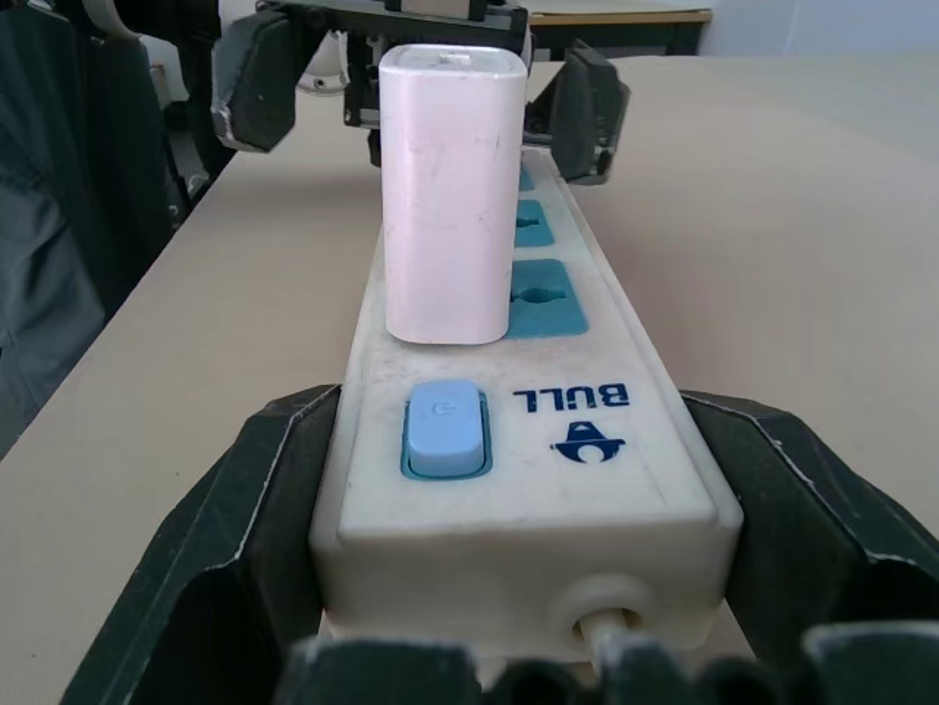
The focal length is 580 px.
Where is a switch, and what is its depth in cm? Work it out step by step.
Pixel: (445, 436)
Edges: (407, 428), (483, 428)
Apparent size = 483 - 407 = 76 px
Actual size ≈ 1.1 cm
Distance = focal length * actual size / apparent size = 580 * 1.1 / 76 = 8.4 cm
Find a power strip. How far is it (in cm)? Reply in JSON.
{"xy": [592, 505], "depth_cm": 7.3}
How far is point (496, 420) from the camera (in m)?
0.086
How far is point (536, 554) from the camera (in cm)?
7.2
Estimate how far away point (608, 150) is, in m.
0.125
